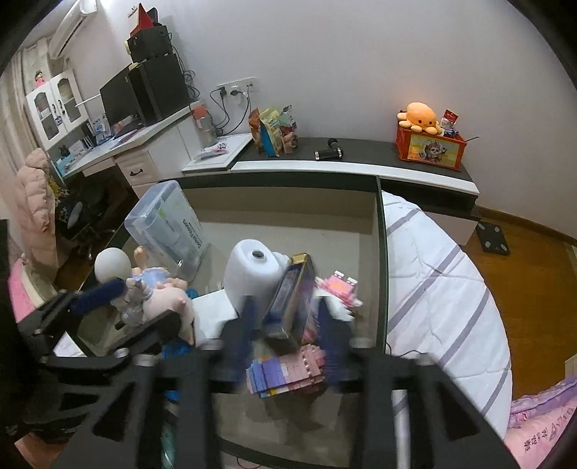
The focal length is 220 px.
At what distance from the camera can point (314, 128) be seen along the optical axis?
1.067 metres

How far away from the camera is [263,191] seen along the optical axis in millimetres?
236

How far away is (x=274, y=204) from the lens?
244 millimetres

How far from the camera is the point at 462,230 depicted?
0.815 meters

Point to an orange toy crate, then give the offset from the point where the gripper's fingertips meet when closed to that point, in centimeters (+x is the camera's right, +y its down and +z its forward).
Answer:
(429, 148), offset (64.1, -47.4, 62.8)

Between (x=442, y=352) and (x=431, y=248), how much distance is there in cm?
10.6

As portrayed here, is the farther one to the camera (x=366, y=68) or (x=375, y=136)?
(x=375, y=136)

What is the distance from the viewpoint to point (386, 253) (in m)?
0.137

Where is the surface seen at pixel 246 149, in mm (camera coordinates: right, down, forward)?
(-204, -525, 1105)

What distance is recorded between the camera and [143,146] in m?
0.794

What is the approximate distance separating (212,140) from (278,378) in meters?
1.332

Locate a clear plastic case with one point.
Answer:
(166, 224)

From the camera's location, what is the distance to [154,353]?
9.0 centimetres

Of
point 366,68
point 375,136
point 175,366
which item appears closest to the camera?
point 175,366

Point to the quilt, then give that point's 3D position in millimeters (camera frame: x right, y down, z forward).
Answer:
[444, 281], at (147, 31, 164)

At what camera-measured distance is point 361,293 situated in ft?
0.573

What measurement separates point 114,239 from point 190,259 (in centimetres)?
10.9

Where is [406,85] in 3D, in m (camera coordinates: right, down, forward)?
(0.585, -0.773, 0.728)

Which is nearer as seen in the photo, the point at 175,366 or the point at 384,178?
the point at 175,366

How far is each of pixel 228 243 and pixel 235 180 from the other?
71 mm
